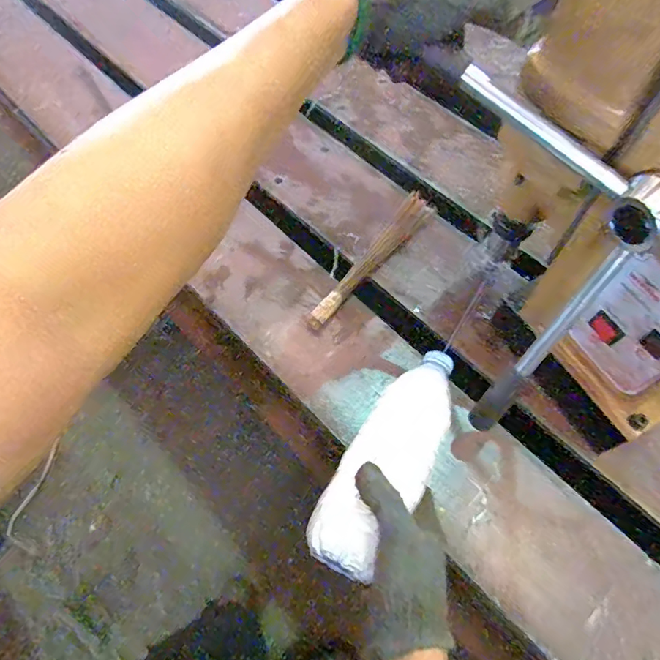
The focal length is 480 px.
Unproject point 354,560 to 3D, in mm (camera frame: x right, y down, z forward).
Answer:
(19, 180, 373)

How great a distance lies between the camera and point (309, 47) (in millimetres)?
266

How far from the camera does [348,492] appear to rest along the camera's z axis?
1.368ft

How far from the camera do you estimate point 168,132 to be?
8.84 inches

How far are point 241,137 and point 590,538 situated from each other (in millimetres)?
515

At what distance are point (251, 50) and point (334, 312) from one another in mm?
395

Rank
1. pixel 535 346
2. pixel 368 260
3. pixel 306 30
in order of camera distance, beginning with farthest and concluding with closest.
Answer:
1. pixel 368 260
2. pixel 535 346
3. pixel 306 30

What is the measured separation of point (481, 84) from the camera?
13.39 inches

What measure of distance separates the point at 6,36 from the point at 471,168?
26.30 inches

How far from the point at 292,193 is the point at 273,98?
468mm

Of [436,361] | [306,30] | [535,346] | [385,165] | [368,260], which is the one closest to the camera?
[306,30]

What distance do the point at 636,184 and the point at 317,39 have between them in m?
0.240

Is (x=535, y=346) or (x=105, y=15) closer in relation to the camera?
(x=105, y=15)

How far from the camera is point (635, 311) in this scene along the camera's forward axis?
16.29 inches

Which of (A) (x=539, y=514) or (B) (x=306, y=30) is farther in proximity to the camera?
(A) (x=539, y=514)

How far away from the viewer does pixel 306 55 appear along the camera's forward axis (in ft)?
0.876

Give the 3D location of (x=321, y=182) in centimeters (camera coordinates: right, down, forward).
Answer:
(-1.3, -22.8, 73.7)

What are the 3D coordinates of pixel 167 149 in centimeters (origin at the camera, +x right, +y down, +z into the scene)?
(-7.7, -8.6, 22.6)

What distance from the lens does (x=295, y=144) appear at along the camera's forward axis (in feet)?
2.394

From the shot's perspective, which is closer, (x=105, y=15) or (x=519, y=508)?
(x=105, y=15)

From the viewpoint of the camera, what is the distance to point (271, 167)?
717 mm

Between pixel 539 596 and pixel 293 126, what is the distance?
0.682 meters

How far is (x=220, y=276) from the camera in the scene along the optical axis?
2.069ft
